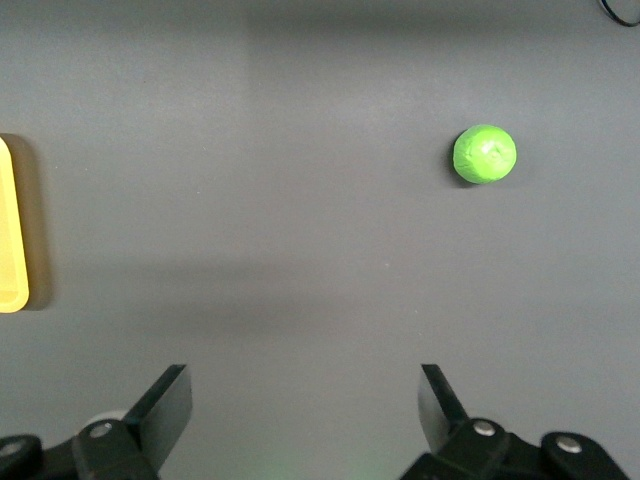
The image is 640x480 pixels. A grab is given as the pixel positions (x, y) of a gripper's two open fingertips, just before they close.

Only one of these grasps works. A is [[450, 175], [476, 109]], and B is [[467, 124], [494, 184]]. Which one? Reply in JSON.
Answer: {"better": "B", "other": "slips"}

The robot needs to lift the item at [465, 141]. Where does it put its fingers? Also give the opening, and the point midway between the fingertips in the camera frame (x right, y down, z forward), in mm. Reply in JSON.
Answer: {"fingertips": [[478, 190], [484, 118]], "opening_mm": 90, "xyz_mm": [204, -111, 495]}

